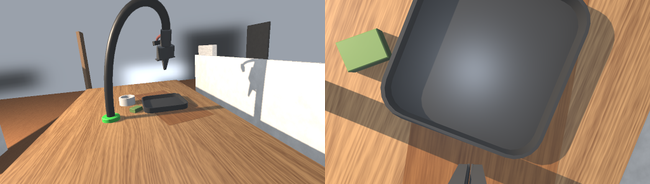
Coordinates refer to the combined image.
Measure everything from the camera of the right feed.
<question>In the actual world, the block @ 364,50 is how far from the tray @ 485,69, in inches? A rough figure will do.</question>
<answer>about 7 in</answer>
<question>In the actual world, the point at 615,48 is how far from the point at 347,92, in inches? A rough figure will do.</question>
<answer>about 17 in</answer>
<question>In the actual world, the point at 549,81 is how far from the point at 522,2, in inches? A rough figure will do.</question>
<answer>about 5 in</answer>
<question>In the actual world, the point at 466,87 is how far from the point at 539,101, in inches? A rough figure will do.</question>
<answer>about 5 in</answer>
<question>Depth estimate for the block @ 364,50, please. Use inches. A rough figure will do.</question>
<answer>about 12 in</answer>
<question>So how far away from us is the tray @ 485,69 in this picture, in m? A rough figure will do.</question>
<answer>about 0.34 m</answer>
